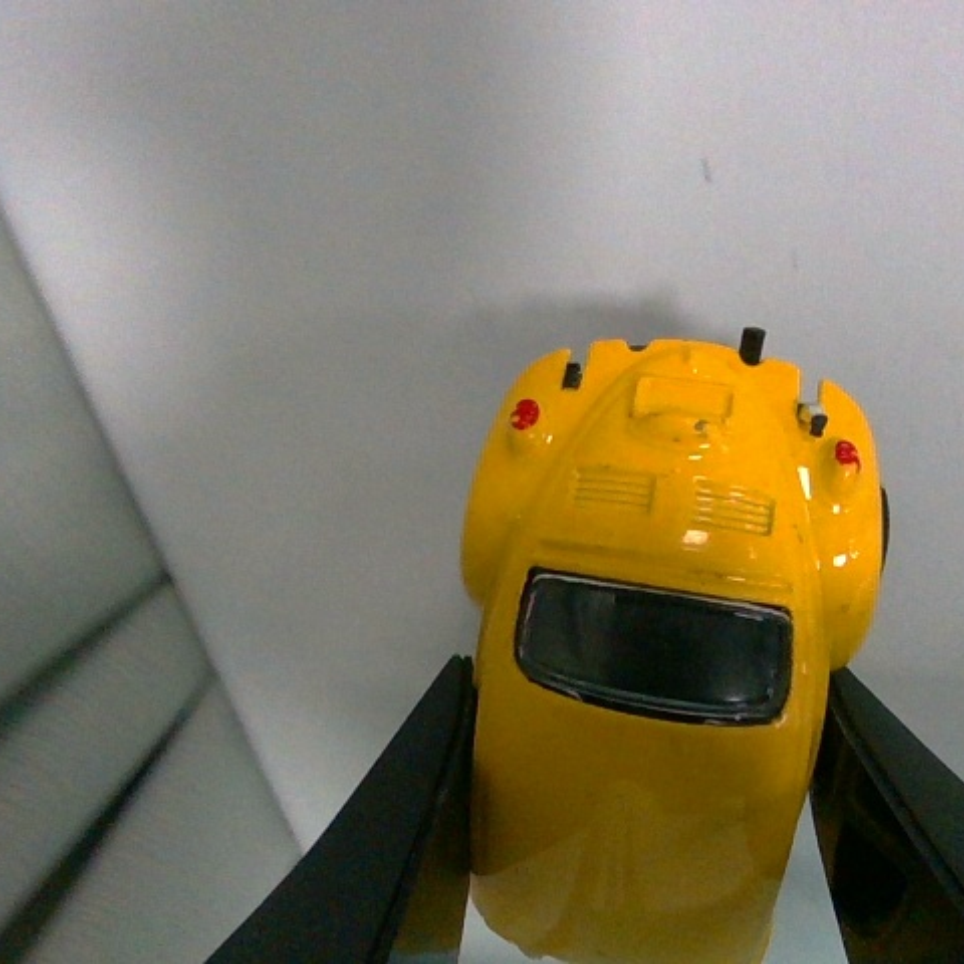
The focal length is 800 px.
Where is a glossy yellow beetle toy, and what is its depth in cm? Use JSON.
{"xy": [657, 603], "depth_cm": 7.5}
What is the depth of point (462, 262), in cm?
11.9
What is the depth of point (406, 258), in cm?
12.1
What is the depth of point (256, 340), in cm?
13.5
